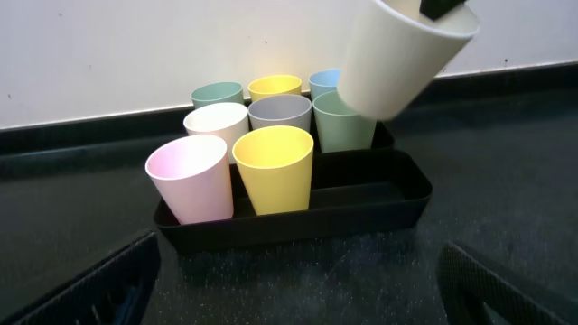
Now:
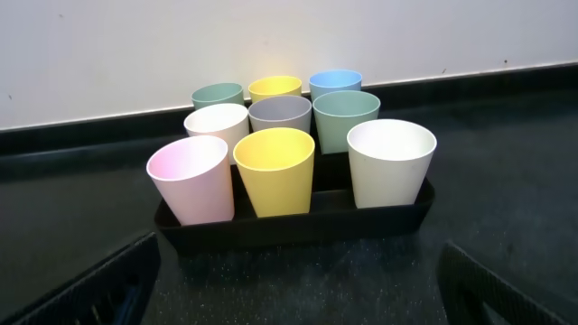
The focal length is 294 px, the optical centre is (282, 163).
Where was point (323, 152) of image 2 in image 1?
[323, 151]
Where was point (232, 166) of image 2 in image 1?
[231, 165]
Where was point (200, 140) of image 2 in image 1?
[200, 139]
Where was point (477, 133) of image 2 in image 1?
[477, 132]
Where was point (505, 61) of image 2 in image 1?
[505, 60]
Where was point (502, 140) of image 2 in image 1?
[502, 139]
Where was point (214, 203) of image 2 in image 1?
[213, 202]
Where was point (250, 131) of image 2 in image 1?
[250, 130]
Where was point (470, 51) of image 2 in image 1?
[471, 50]
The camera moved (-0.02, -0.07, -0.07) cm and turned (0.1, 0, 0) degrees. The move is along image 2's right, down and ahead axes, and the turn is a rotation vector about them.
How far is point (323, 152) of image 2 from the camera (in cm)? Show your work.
Match in image 1: (323, 151)
Lens distortion: small
Without the rotation = (323, 151) rotated by (-0.1, 0, 0) degrees = (323, 152)
Disparity in x = 323 − 323 = 0 px, too small to triangulate
Estimated depth ≈ 36.6 cm
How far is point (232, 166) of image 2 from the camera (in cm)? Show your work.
Match in image 1: (231, 165)
Lens distortion: small
Without the rotation = (231, 165) rotated by (-0.1, 0, 0) degrees = (231, 166)
Disparity in x = 231 − 232 = -1 px, too small to triangulate
Estimated depth ≈ 32.9 cm
